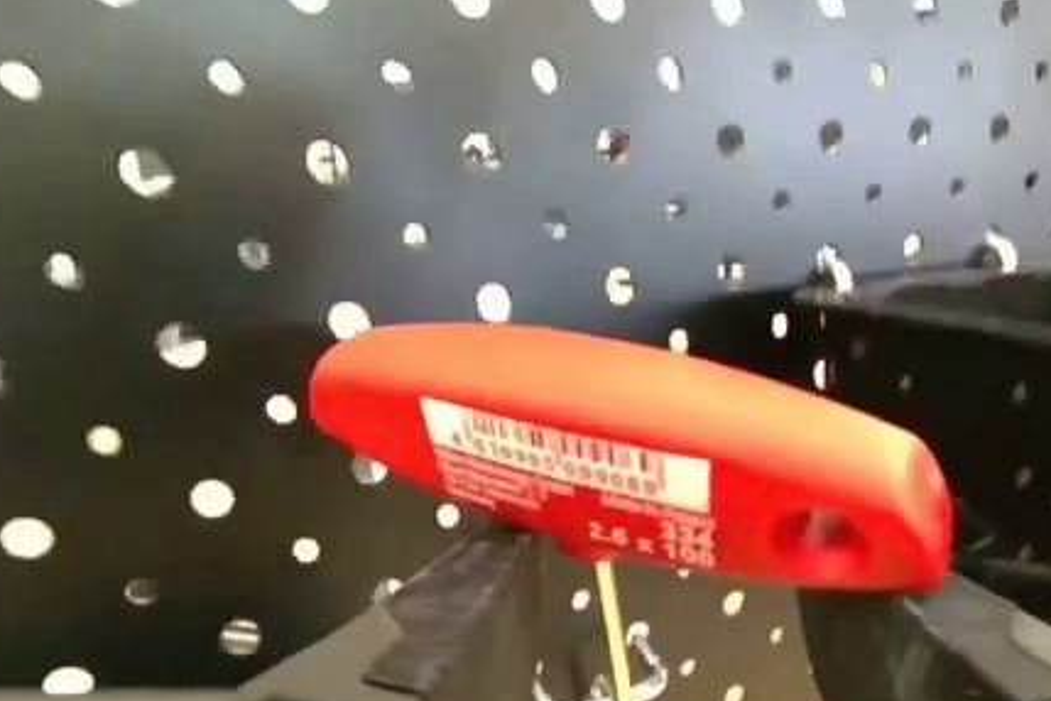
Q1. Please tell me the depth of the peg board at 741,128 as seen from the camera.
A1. Around 18.5 cm.

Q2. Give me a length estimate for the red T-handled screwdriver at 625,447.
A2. Around 7.1 cm.

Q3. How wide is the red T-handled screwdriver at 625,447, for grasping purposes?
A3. Around 2.4 cm.

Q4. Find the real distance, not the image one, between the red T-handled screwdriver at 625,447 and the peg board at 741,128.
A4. Around 12.9 cm.

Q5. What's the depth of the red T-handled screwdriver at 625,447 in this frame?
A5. Around 7.9 cm.

